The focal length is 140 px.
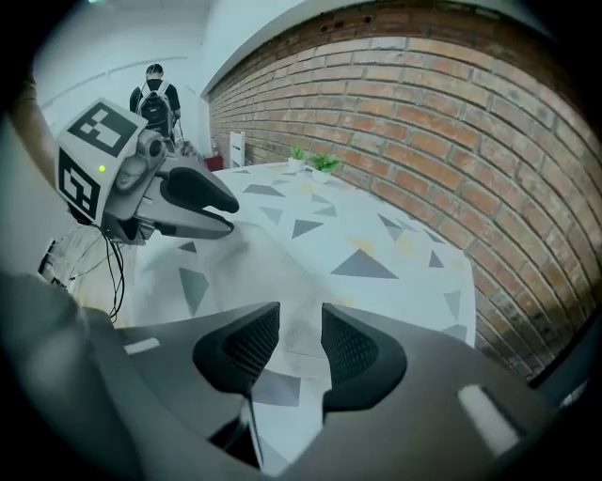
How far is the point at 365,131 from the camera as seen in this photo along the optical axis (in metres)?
0.36

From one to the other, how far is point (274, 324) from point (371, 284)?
0.472ft

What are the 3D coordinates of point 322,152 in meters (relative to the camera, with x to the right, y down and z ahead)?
(0.076, -0.328, 0.518)

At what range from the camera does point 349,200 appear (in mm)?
378

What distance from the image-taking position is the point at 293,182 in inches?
16.71

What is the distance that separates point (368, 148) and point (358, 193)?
14.7 cm

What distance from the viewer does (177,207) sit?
0.11 m

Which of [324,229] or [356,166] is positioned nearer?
[324,229]

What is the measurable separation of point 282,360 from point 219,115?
2.12 meters

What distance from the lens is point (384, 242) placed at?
25.6 centimetres

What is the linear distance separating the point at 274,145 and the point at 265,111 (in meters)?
0.23

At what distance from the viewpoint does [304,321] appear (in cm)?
13.6

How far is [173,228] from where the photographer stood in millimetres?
106

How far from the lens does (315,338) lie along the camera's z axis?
0.405 feet

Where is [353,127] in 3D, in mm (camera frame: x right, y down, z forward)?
(166, -355, 387)

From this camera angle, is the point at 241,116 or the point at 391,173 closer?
the point at 391,173

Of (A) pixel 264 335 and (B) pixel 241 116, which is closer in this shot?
(A) pixel 264 335

